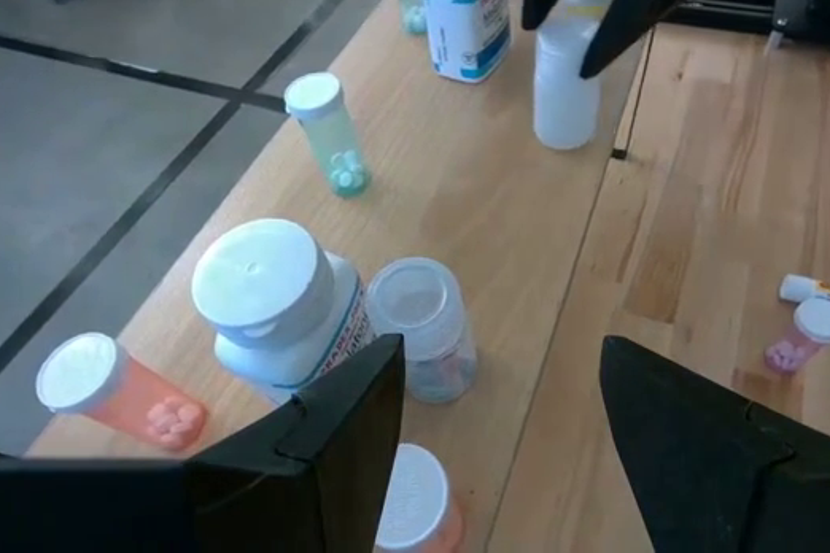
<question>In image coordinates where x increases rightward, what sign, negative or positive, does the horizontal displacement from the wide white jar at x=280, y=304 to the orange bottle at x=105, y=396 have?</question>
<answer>negative</answer>
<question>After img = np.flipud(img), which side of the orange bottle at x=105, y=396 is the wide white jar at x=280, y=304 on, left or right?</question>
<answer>right</answer>
